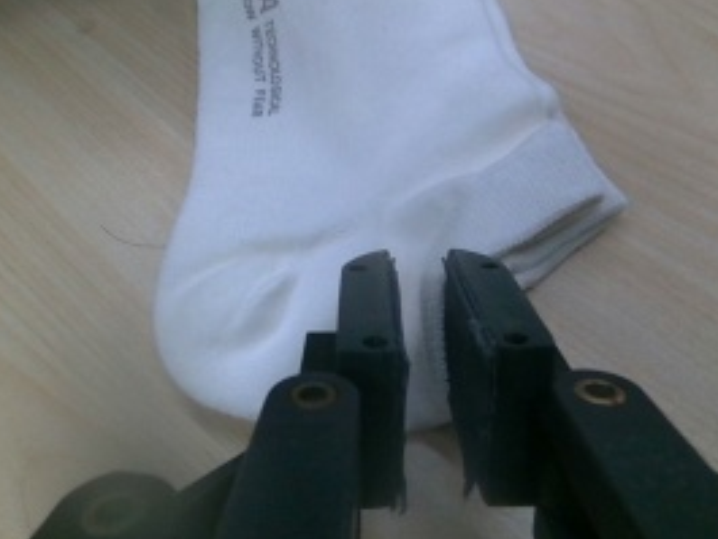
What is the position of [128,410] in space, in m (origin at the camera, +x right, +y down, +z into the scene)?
(-0.046, 0.028, 0.120)

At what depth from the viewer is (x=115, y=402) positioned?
4.75 inches

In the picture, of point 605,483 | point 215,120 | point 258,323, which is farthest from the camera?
point 215,120

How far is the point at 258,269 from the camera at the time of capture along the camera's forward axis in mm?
114

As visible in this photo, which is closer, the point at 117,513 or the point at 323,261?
the point at 117,513

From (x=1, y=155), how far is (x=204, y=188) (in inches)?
2.47

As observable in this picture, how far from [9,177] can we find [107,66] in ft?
0.137

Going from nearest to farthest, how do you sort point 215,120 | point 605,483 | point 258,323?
point 605,483 → point 258,323 → point 215,120

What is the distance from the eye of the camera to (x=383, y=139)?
0.134m

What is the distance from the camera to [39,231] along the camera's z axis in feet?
0.466

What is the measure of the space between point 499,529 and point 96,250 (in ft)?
0.346

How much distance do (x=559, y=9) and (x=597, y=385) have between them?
131 mm

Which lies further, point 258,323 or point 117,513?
point 258,323

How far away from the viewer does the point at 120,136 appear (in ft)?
0.506

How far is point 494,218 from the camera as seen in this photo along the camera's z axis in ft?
0.369

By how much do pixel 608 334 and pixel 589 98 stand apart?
6.4 cm

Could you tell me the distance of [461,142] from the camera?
12.9cm

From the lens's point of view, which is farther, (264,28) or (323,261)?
(264,28)

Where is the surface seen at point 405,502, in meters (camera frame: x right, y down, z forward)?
(0.008, 0.043, 0.108)

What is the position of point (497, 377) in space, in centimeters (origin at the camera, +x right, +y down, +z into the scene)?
(1.7, 1.3, 7.3)

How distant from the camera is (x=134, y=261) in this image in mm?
136

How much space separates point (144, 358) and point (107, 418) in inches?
0.54

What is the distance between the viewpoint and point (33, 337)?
0.129 m
